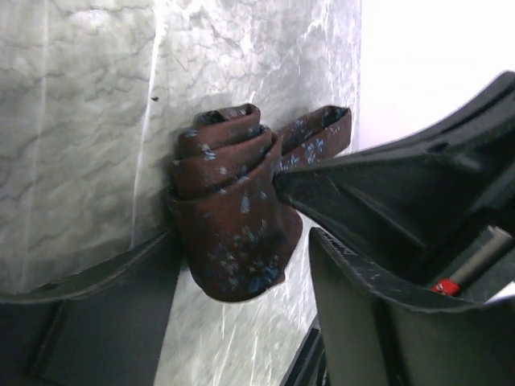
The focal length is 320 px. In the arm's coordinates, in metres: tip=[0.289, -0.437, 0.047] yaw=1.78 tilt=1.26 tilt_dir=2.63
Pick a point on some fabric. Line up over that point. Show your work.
Fabric: pixel (240, 235)
Going straight down, the gripper lands at: (243, 232)
Gap right in the picture: about -0.021 m
Gap up in the picture: about 0.003 m
Picture right, in the arm's axes = (cos(yaw), sin(yaw)) = (cos(1.78), sin(1.78)) = (-0.208, 0.978)
Picture up, in the arm's axes = (-sin(yaw), cos(yaw)) = (-0.978, -0.208)
Move = gap right * picture right + gap up * picture up = -0.021 * (-0.208, 0.978) + 0.003 * (-0.978, -0.208) = (0.001, -0.021) m
Target = tip + move = (0.289, -0.437) + (0.001, -0.021) = (0.290, -0.458) m
Length of the move = sqrt(0.001^2 + (-0.021)^2) = 0.021 m
Lined up to begin with (within 0.02 m)? 0.021 >= 0.02, so no
